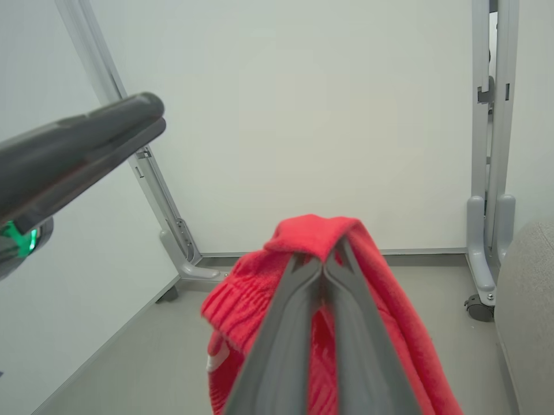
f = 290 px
depth at the spot at pixel <203, 100> - 84.1 cm
farther item, the red cloth seen at <313, 230> vs the spot at pixel <202, 191> - The spot at pixel <202, 191>
estimated depth of the spot at pixel <517, 38> - 50.2 cm
measured depth of the spot at pixel <14, 160> - 9.7 cm
the spot at pixel <141, 338> depth value - 92.7 cm
the spot at pixel <268, 61> camera depth - 72.3 cm
